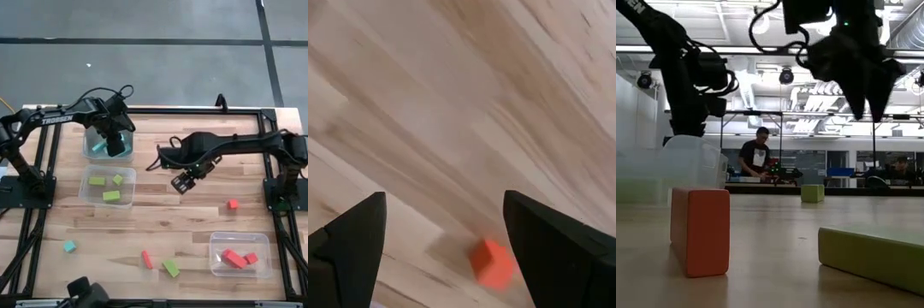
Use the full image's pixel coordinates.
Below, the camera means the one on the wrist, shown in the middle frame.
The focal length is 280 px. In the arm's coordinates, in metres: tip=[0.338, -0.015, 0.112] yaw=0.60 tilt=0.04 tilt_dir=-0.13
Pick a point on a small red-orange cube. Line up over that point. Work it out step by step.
Small red-orange cube: pixel (493, 262)
Going straight down, the gripper lands at: (431, 120)
Offset right in the image ≈ 0.055 m
Offset up in the image ≈ -0.126 m
Image right, in the arm's axes = (cos(yaw), sin(yaw)) = (cos(0.60), sin(0.60)) = (0.825, 0.565)
Image up, in the arm's axes = (-sin(yaw), cos(yaw)) = (-0.565, 0.825)
Move = offset right × image right + offset up × image up = 0.055 × (0.825, 0.565) + (-0.126) × (-0.565, 0.825) = (0.117, -0.073) m
Target = tip + move = (0.338, -0.015) + (0.117, -0.073) = (0.455, -0.088) m
Distance to move = √(0.117² + (-0.073)²) = 0.138 m
Already lined up (within 0.02 m)? 0.138 ≥ 0.02, so no
